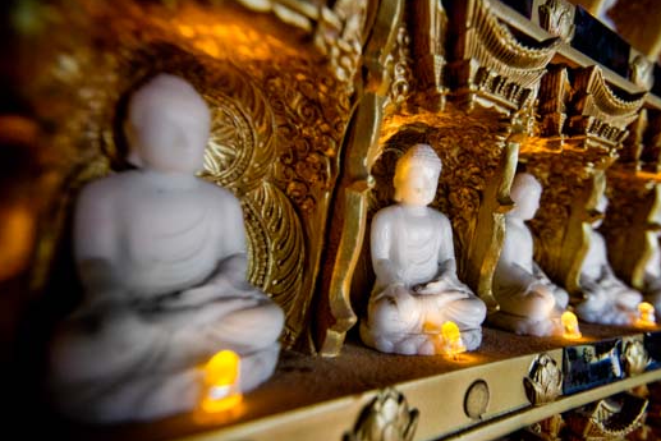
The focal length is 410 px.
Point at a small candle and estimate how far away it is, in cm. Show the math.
Location: (221, 382)
Edges: (216, 412), (226, 350)
Size in the image = √((226 − 216)² + (412 − 350)²) = 63 px
True size ≈ 2.6 cm
Distance from the camera = focal length × true size ÷ size in the image = 410 × 2.6 ÷ 63 = 16.9 cm
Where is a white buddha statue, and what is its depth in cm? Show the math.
Location: (160, 276)
Edges: (142, 419), (178, 77)
Size in the image = √((178 − 142)² + (419 − 77)²) = 344 px
True size ≈ 15.7 cm
Distance from the camera = focal length × true size ÷ size in the image = 410 × 15.7 ÷ 344 = 18.7 cm
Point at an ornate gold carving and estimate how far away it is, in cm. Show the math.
Location: (349, 224)
Edges: (329, 354), (370, 93)
Size in the image = √((370 − 329)² + (354 − 93)²) = 264 px
True size ≈ 14.9 cm
Distance from the camera = focal length × true size ÷ size in the image = 410 × 14.9 ÷ 264 = 23.1 cm
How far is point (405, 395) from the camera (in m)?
0.20
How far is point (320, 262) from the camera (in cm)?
24.9
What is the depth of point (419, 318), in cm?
25.3
